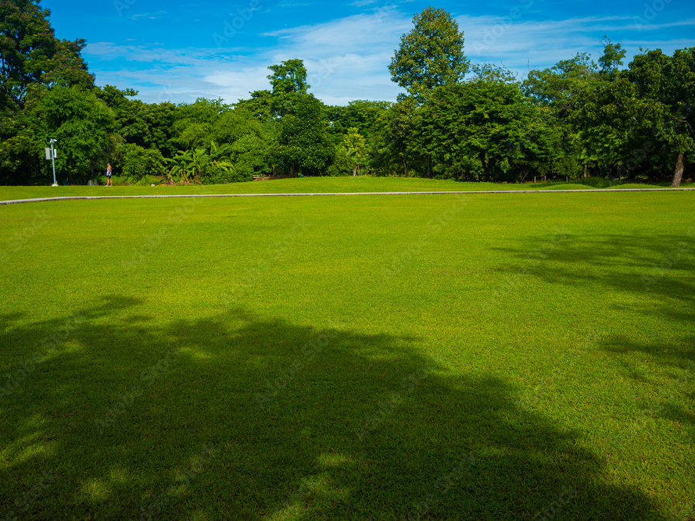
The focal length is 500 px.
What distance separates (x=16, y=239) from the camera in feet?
42.9

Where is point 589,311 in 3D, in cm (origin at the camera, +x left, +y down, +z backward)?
(-303, 64, -637)

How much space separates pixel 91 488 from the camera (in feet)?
9.50

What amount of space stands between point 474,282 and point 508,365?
3.38m

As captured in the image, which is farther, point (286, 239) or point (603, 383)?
point (286, 239)

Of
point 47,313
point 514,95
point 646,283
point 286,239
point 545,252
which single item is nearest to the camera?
point 47,313

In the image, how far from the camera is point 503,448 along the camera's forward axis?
10.9 ft

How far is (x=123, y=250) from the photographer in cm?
1135

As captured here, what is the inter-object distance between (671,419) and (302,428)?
2652 mm

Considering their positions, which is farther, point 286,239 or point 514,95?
point 514,95

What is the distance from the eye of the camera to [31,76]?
60659 mm

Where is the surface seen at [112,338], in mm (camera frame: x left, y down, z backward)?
(2562, 851, -5439)

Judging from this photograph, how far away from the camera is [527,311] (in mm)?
6390

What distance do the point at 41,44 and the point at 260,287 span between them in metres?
70.0

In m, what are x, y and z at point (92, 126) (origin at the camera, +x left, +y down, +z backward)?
(25.23, -13.23, -49.42)

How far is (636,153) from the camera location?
144 feet

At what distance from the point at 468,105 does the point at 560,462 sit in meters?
51.3

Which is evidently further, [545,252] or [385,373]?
[545,252]

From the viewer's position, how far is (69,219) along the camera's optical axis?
725 inches

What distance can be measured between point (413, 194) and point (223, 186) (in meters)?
17.5

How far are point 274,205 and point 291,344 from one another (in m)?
20.8

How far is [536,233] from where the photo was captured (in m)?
13.5

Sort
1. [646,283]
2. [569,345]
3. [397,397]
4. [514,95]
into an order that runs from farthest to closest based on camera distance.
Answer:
[514,95] → [646,283] → [569,345] → [397,397]
